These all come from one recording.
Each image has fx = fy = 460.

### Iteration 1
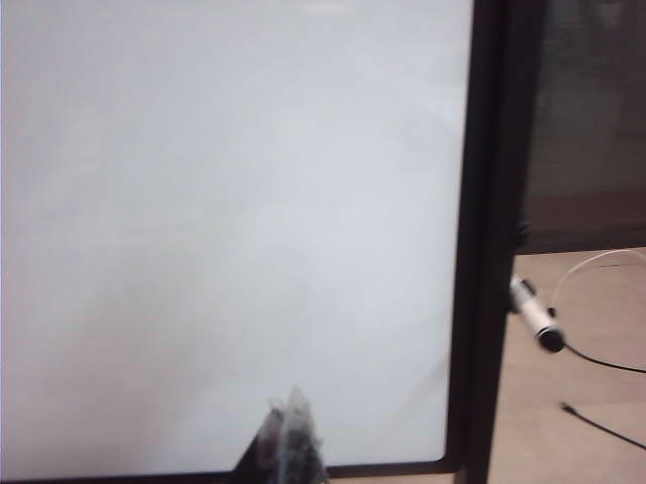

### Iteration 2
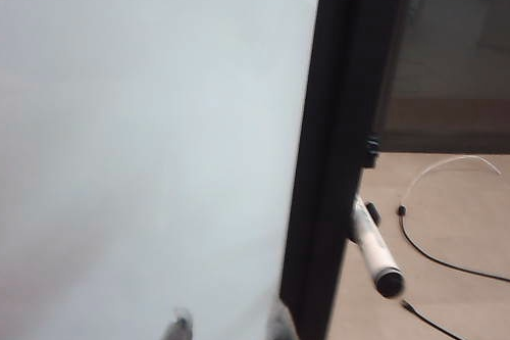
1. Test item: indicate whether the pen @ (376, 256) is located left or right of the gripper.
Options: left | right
right
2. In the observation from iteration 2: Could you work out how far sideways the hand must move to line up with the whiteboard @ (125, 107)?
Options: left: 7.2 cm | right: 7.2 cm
left: 7.2 cm
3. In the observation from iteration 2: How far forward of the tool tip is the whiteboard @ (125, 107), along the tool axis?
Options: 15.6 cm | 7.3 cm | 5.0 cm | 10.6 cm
15.6 cm
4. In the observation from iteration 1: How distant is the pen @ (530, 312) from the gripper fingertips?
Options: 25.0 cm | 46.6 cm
25.0 cm
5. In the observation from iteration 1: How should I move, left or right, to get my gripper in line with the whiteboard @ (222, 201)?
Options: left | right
left
